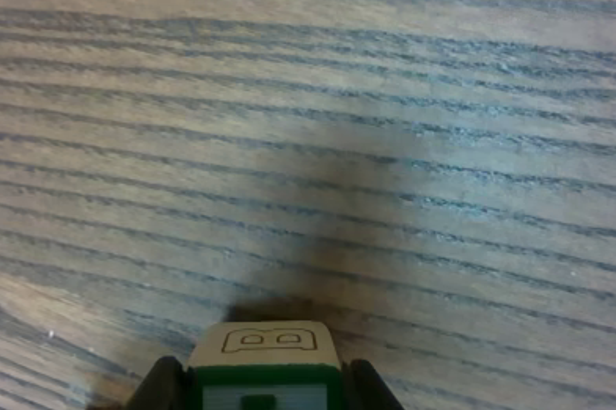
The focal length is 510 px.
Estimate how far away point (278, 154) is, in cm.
12.9
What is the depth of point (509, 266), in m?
0.121
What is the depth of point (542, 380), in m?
0.119
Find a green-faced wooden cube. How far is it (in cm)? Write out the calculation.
Location: (266, 384)
Edges: (190, 403), (340, 403)
Size in the image = 340 - 190 = 150 px
True size ≈ 2.5 cm
Distance from the camera = focal length × true size / size in the image = 510 × 2.5 / 150 = 8.5 cm
